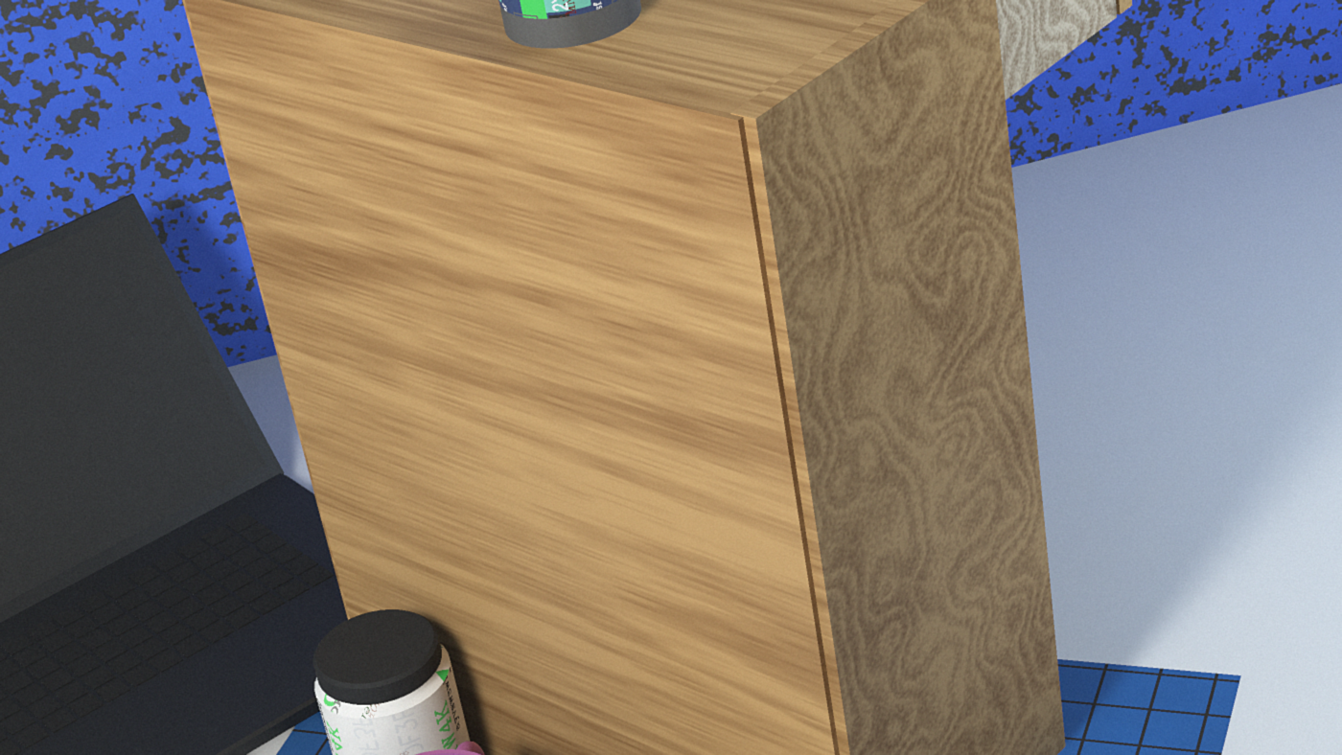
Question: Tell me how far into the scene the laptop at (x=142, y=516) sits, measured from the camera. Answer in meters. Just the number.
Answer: 1.76

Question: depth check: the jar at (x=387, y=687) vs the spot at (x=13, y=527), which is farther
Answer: spot at (x=13, y=527)

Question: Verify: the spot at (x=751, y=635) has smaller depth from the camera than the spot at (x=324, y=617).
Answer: yes

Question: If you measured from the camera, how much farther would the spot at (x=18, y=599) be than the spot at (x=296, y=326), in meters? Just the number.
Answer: 0.29

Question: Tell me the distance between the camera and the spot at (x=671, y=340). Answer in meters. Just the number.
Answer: 1.22

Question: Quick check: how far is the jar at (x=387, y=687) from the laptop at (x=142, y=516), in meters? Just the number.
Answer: 0.40

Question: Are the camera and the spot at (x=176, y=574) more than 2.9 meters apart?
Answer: no

